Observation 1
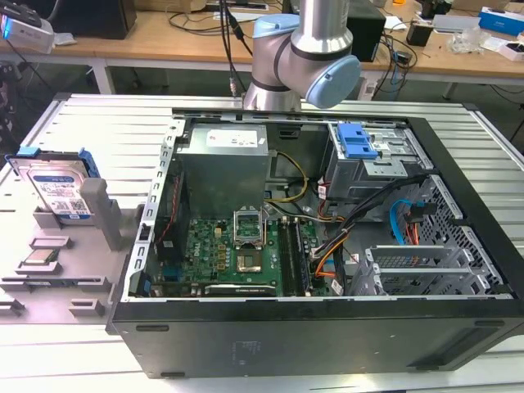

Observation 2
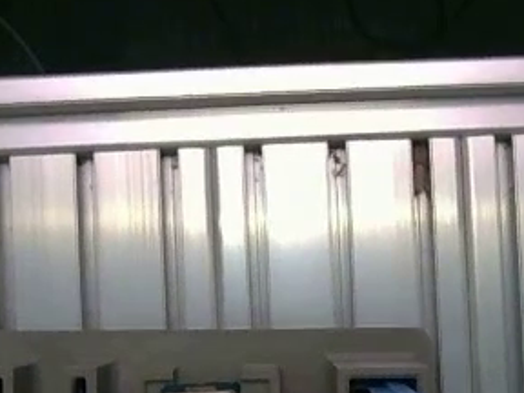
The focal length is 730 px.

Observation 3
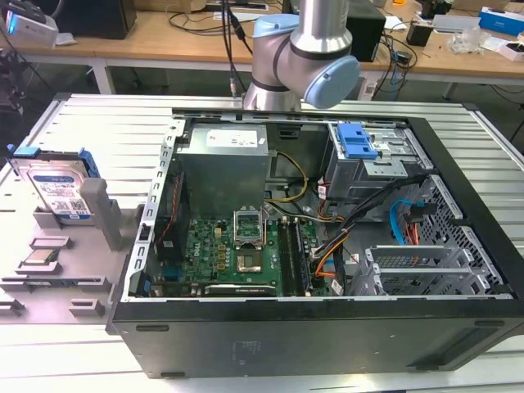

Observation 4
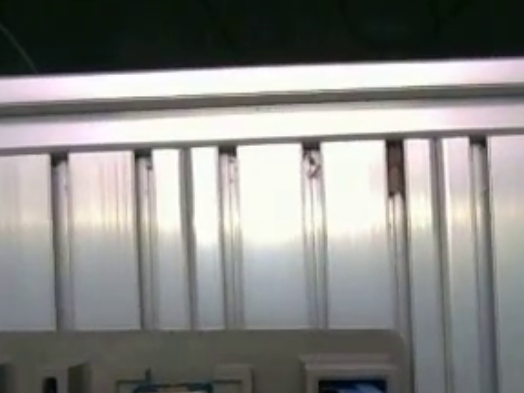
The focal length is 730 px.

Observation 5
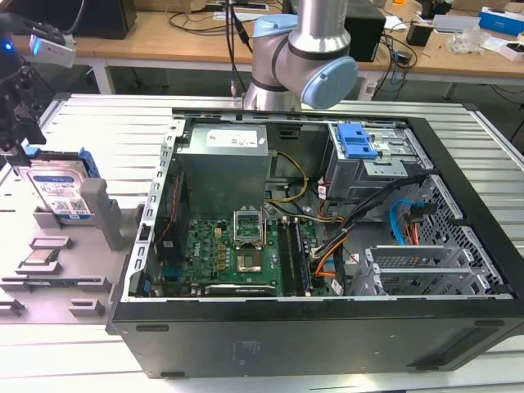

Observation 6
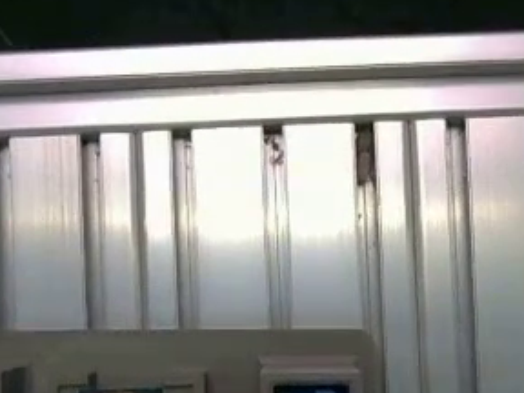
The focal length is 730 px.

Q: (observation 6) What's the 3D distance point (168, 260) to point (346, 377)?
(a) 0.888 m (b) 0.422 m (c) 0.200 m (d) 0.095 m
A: d
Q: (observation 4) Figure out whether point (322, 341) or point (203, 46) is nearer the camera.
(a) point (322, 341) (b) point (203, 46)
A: a
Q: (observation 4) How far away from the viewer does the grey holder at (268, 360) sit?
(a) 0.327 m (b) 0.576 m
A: a
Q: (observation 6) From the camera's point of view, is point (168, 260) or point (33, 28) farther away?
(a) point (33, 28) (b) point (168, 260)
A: a
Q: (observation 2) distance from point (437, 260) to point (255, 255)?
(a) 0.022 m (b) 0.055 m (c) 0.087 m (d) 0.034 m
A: c
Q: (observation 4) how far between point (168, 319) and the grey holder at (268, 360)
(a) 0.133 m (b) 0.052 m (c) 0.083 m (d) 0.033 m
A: b
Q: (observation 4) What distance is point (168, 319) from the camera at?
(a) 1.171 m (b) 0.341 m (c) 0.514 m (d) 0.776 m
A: b
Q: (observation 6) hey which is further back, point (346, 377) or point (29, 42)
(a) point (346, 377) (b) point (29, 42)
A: b
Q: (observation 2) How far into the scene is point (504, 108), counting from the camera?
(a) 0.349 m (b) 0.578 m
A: a
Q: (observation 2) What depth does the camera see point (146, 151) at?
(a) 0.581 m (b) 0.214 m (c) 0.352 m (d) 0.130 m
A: c
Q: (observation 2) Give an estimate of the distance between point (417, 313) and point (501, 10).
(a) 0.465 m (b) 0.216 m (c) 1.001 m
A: c
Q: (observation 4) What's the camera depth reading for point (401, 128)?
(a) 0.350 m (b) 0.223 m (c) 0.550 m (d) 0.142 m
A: a
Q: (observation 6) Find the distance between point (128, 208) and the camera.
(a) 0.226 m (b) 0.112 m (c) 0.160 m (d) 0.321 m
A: d
